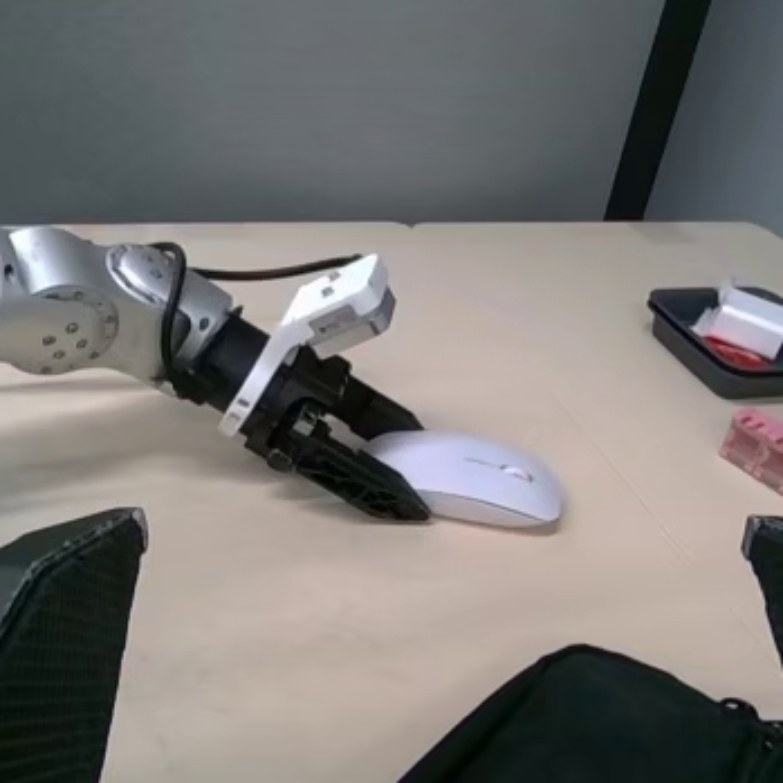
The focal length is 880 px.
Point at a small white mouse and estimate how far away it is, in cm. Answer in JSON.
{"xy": [476, 481], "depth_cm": 46.5}
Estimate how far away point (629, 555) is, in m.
0.451
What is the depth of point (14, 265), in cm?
38.9
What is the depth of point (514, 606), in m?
0.411
